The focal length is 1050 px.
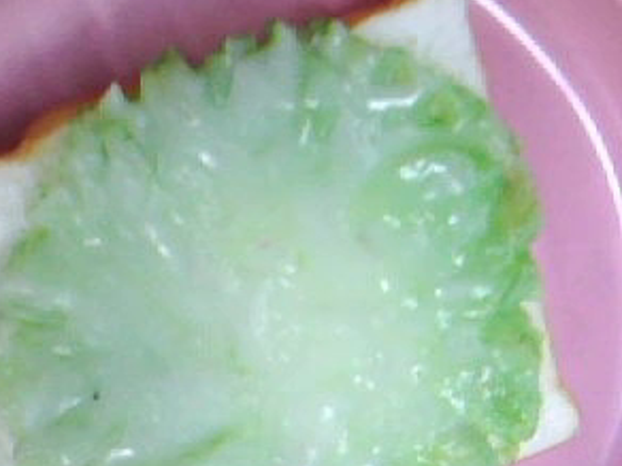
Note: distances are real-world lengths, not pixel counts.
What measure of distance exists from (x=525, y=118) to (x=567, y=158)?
0.052 feet

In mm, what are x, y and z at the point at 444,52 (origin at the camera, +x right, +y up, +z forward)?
(28, 38, 220)

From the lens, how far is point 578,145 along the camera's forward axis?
0.823 ft

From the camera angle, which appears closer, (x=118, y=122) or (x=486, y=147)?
(x=118, y=122)

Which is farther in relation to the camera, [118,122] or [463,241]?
[463,241]

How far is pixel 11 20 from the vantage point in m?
0.202

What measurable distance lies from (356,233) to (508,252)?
0.035 m

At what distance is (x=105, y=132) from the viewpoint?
202 millimetres

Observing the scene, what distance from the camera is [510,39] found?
0.238 metres

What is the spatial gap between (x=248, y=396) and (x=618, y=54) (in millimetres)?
112

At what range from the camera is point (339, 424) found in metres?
0.229

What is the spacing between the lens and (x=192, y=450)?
22.1cm

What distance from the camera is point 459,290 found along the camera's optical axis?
0.752 ft

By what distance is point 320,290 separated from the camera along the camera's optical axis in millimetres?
221

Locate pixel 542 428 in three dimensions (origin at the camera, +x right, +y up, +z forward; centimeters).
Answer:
(5.4, -4.5, 24.5)

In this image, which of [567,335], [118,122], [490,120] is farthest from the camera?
[567,335]

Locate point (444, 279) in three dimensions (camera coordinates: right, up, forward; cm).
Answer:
(2.9, -1.0, 22.8)

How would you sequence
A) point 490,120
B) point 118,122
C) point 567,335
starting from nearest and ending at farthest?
point 118,122, point 490,120, point 567,335

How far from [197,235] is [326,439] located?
0.176 ft

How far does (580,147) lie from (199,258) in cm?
9.9

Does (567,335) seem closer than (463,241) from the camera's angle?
No

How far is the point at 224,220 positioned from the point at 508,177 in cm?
6.2

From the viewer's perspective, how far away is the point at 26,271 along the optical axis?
0.205 metres
